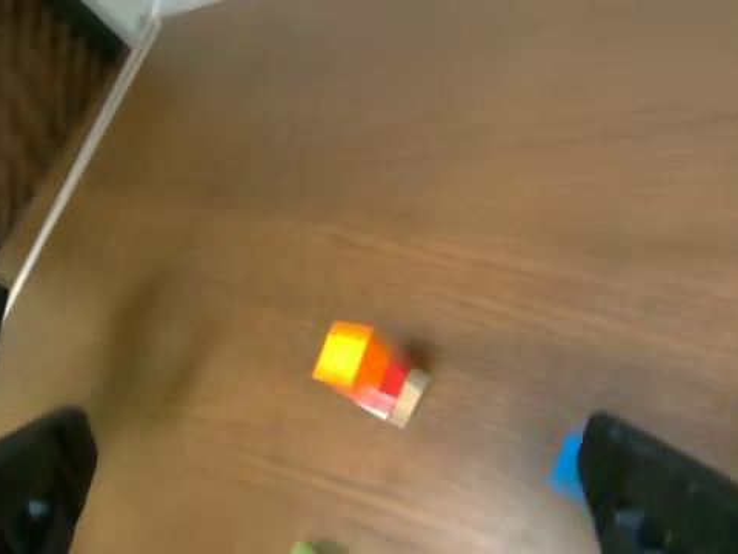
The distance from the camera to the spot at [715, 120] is 0.312 m.
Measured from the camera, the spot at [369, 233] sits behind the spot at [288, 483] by 0.070 m.
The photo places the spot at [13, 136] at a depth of 0.848 m.
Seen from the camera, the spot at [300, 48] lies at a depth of 0.597 m.
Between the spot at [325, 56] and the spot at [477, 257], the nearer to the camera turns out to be the spot at [477, 257].
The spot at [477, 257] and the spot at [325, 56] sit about 0.340 m from each other.
